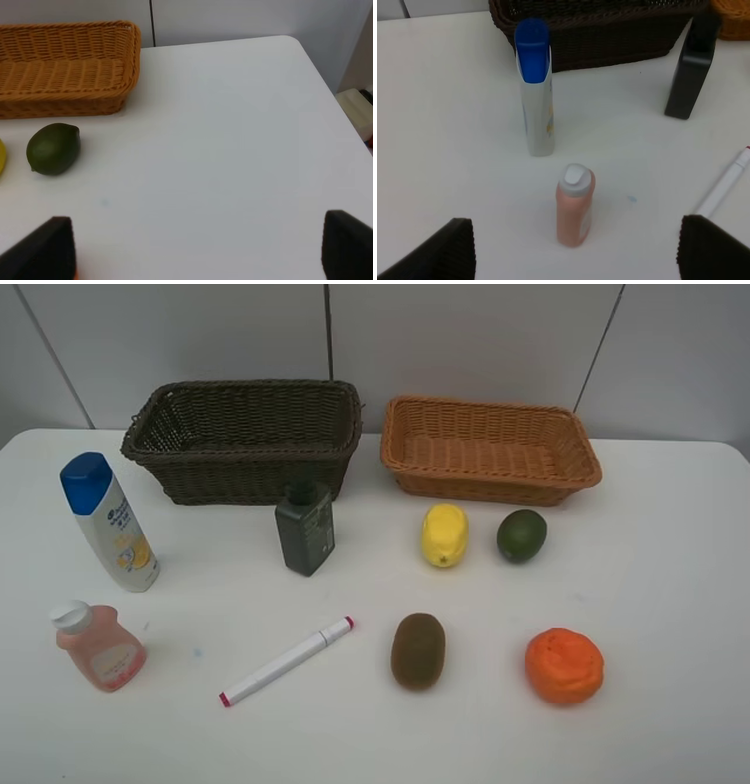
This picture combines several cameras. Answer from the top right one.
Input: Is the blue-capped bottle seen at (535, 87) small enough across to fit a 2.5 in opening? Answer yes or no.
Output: yes
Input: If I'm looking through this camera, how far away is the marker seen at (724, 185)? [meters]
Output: 0.426 m, roughly.
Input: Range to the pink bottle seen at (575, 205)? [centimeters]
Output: Estimated at 31.0 cm.
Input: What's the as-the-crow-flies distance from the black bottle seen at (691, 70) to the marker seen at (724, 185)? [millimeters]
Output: It comes to 142 mm.
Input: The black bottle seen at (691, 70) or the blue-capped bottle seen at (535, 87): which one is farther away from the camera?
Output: My answer is the black bottle.
